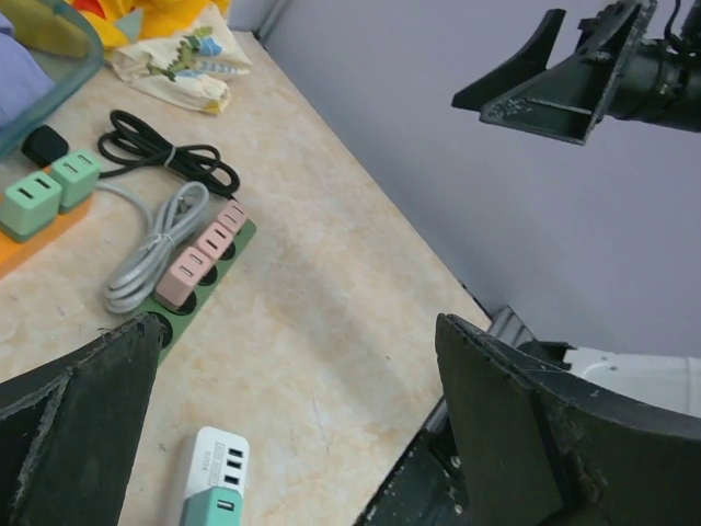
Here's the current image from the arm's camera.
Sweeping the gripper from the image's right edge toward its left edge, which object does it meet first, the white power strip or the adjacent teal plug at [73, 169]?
the white power strip

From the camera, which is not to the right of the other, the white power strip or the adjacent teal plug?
the adjacent teal plug

